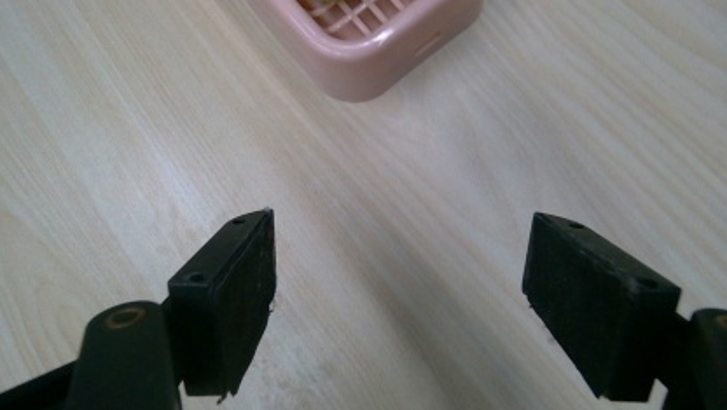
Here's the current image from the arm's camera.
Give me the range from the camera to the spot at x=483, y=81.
Its depth is about 16 cm.

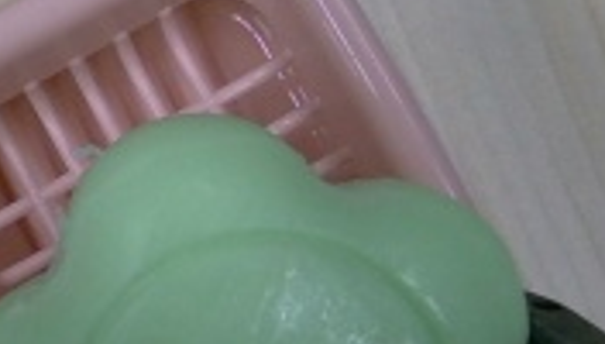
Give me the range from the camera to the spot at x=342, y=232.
Its depth is about 7 cm.

